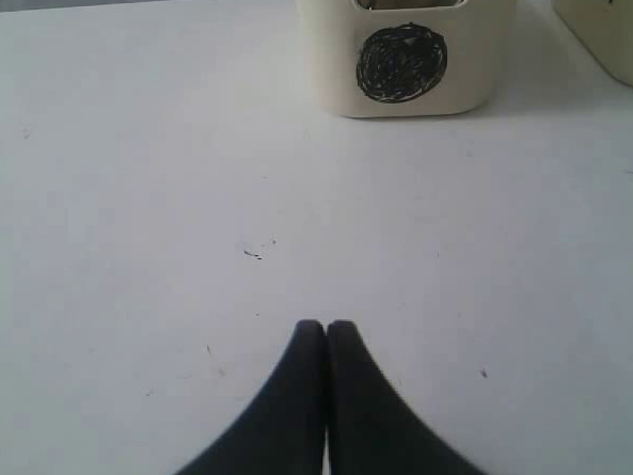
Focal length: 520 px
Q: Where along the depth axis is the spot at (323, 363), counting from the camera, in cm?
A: That's 9.6 centimeters.
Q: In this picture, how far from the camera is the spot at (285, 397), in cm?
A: Its depth is about 8.4 centimeters.
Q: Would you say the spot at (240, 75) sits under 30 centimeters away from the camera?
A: no
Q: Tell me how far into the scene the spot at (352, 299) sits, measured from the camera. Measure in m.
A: About 0.291 meters.
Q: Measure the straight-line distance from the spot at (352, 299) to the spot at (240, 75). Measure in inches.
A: Looks like 11.6 inches.
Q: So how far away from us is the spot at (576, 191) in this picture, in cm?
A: Looks like 34.9 centimeters.
